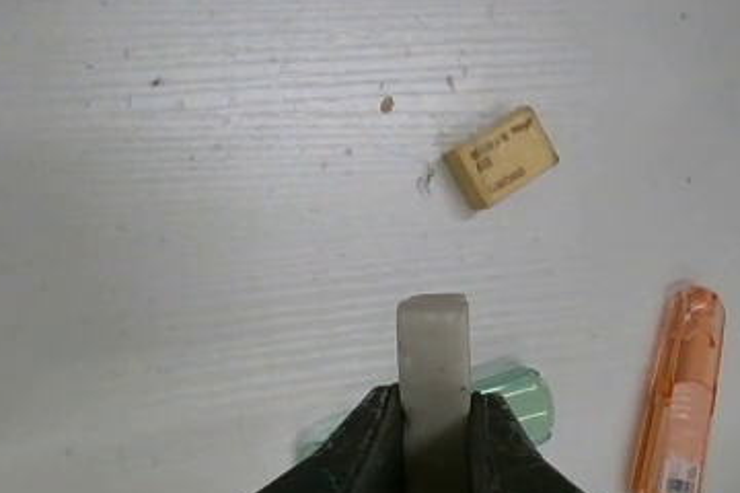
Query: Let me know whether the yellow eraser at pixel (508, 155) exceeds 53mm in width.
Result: Nope.
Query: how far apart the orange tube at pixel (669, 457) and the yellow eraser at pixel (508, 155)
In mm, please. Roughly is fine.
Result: 124mm.
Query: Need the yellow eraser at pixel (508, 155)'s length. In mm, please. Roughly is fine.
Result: 36mm.
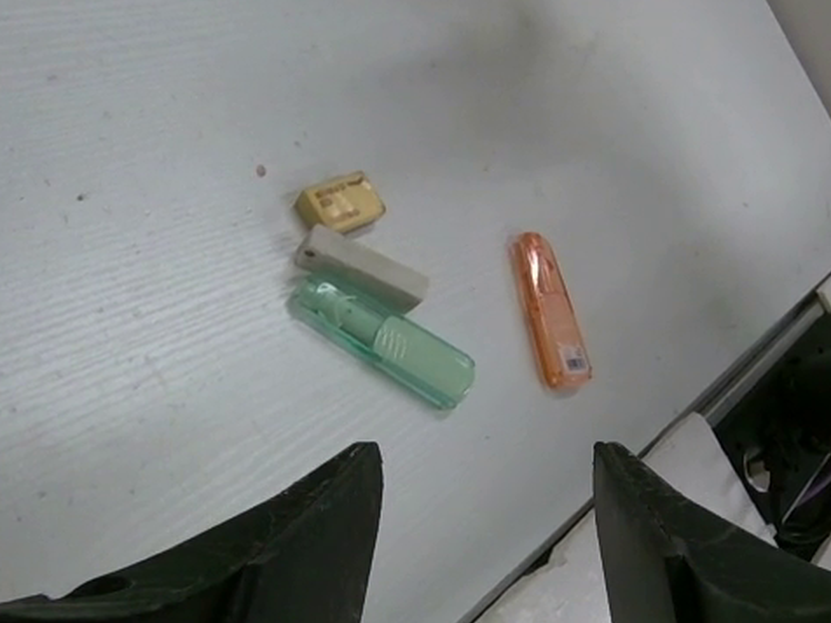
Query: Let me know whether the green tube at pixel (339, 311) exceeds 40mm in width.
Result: Nope.
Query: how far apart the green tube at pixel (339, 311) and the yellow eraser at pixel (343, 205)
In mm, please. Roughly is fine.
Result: 49mm.
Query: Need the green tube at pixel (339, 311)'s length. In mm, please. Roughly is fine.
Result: 84mm.
